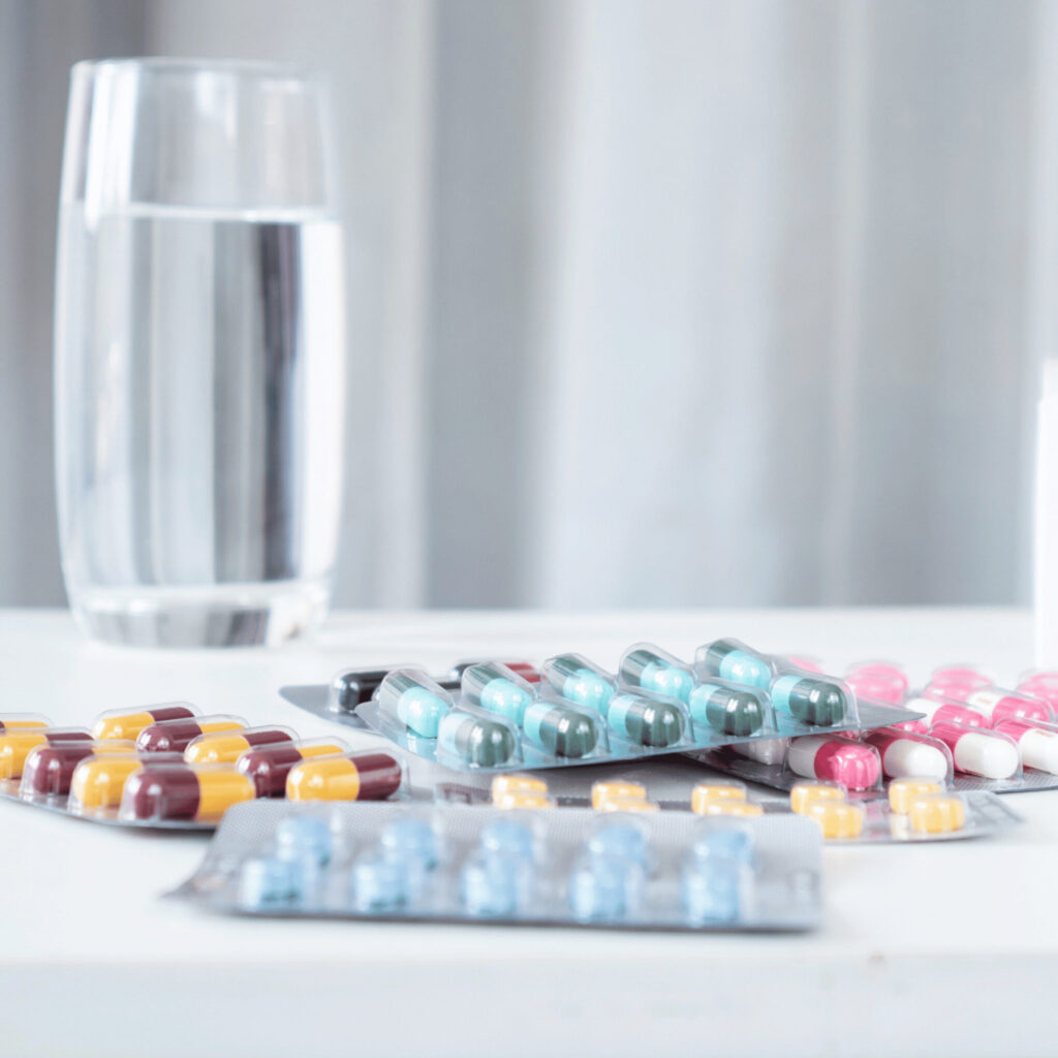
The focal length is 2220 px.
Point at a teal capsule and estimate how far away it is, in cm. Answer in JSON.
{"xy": [646, 719], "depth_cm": 36.4}
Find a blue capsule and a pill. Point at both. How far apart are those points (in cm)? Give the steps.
Blue capsule: pixel (605, 889), depth: about 30.4 cm
Pill: pixel (183, 792), depth: about 34.2 cm
Gap in the image plane: about 6.4 cm
Depth gap = 34.2 - 30.4 = 3.8 cm
Distance = sqrt(gap in the image plane^2 + depth gap^2) = sqrt(6.4^2 + 3.8^2) = 7.4 cm
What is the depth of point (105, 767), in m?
0.35
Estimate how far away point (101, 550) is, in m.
0.53
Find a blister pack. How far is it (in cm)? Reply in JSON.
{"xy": [514, 870], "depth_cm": 30.9}
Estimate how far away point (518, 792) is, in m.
0.34
